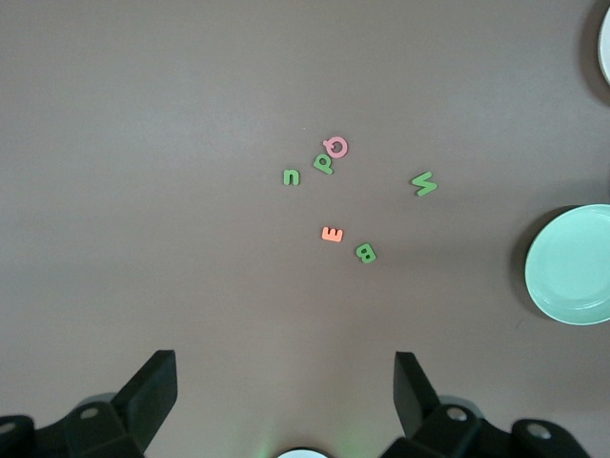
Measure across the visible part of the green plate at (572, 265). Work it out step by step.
Real size ≈ 18.3 cm
Edge pixels: (567, 212), (567, 322)
Apparent size = 322 - 212 = 110 px
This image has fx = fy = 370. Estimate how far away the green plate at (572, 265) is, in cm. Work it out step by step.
Distance = focal length * real size / apparent size = 370 * 18.3 / 110 = 61.6 cm
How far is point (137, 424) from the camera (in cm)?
11.9
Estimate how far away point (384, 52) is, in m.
0.55
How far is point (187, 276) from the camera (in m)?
0.64
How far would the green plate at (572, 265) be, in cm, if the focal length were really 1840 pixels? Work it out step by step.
Distance = focal length * real size / apparent size = 1840 * 18.3 / 110 = 306.1 cm
